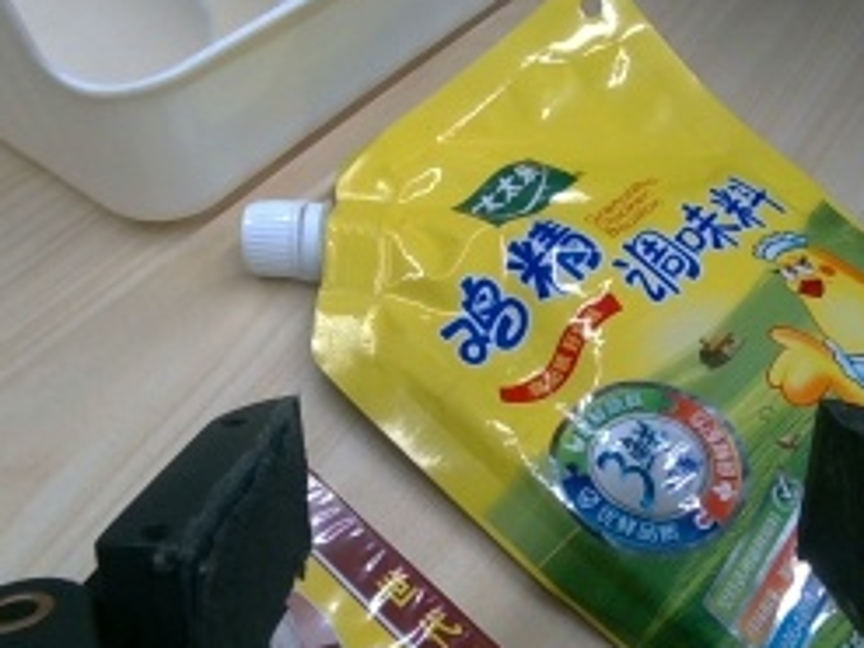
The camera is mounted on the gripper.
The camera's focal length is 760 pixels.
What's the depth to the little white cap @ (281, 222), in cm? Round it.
19 centimeters
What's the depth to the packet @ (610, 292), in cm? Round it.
19 centimeters
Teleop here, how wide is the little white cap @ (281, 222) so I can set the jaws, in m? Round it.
0.02 meters
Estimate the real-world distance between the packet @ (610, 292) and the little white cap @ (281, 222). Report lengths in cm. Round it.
9 centimeters
